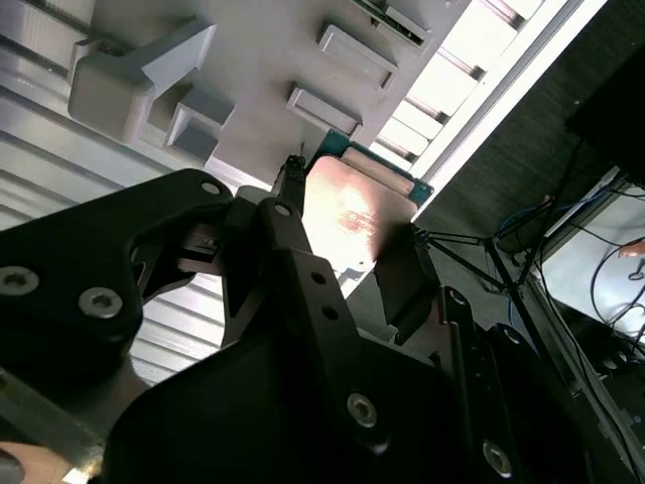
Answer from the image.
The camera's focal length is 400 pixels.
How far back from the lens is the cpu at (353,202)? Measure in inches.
5.6
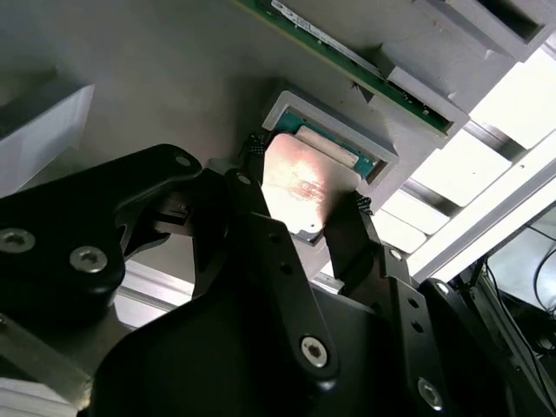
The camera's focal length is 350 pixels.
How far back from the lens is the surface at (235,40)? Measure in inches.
5.1
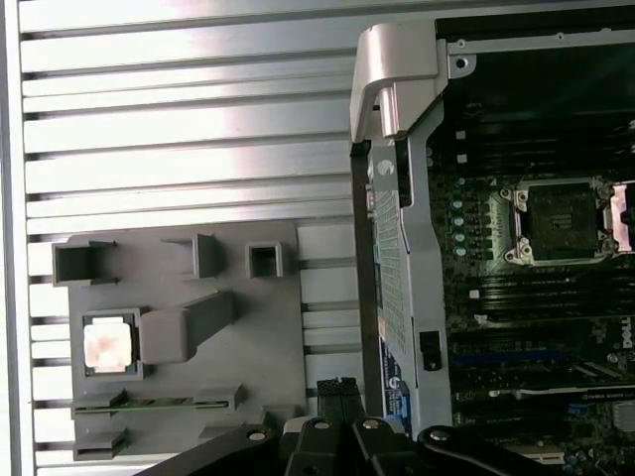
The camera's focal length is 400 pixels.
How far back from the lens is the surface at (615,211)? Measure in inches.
13.1
